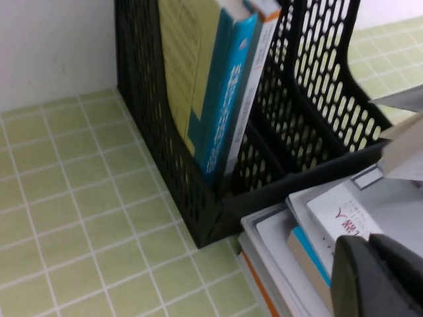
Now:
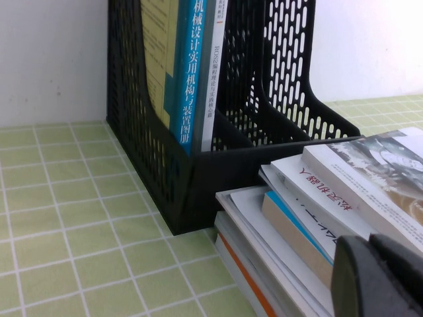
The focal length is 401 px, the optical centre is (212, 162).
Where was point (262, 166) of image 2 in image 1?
[290, 196]
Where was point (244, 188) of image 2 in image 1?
[271, 211]
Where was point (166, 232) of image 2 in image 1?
[191, 244]
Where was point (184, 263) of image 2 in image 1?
[209, 283]
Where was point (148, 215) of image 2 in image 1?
[172, 225]
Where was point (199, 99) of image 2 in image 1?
[228, 138]
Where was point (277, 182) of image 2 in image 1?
[304, 216]
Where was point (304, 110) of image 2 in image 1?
[336, 85]
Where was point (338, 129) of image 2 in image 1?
[372, 119]
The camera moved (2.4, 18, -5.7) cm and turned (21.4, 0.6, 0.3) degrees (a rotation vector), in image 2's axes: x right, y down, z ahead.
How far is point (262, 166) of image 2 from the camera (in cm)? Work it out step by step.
Match in image 1: (290, 196)
Lens distortion: small
Corrected for the turn = (290, 196) rotated by (-21.4, -0.6, -0.3) degrees = (295, 359)
Disparity in y = 359 - 166 = 193 px
Pixels from centre = 359 - 162 = 197 px
Depth = (focal length · move down - pixels from centre · move ahead) / disparity = (401 · 18 - 197 · (-5.7)) / 193 = (7218 - (-1122.9)) / 193 = 8340.9 / 193 = 43.2 cm
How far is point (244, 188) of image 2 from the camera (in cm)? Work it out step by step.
Match in image 1: (271, 211)
Lens distortion: small
Corrected for the turn = (271, 211) rotated by (-21.4, -0.6, -0.3) degrees = (275, 378)
Disparity in y = 378 - 188 = 190 px
Pixels from centre = 378 - 162 = 216 px
Depth = (focal length · move down - pixels from centre · move ahead) / disparity = (401 · 18 - 216 · (-5.7)) / 190 = (7218 - (-1231.2)) / 190 = 8449.2 / 190 = 44.5 cm
